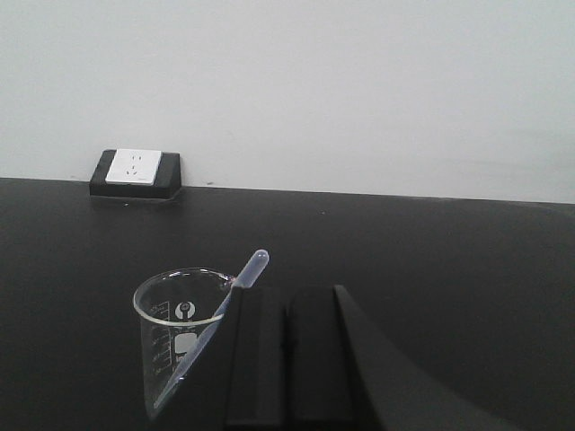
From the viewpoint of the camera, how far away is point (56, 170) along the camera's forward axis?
868 mm

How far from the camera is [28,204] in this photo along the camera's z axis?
738mm

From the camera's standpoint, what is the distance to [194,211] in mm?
741

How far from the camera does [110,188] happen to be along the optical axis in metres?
0.79

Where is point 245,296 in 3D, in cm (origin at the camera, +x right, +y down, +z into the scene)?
(-1.0, 2.3, 10.8)

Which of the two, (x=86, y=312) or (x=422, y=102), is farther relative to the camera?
(x=422, y=102)

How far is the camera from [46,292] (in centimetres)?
48.0

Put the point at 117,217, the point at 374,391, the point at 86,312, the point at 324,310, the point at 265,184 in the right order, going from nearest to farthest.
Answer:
the point at 374,391, the point at 324,310, the point at 86,312, the point at 117,217, the point at 265,184

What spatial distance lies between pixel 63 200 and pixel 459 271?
25.26 inches

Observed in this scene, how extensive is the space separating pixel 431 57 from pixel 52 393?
754 millimetres

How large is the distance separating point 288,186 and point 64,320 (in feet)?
1.69

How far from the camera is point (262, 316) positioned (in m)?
0.10

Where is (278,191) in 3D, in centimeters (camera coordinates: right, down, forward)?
(-1.7, -2.0, 86.8)

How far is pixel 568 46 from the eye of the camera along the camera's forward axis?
789 mm

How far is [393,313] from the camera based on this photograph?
0.47m

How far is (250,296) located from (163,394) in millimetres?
233

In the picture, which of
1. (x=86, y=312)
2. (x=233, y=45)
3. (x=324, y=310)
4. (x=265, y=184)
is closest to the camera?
(x=324, y=310)

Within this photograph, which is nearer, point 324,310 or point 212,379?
point 212,379

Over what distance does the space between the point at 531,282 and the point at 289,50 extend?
53.6 centimetres

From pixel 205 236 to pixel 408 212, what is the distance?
36.1 cm

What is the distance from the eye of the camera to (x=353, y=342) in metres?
0.09

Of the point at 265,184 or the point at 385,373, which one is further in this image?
the point at 265,184

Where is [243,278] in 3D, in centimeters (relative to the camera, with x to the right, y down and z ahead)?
(-3.0, 5.4, 31.0)
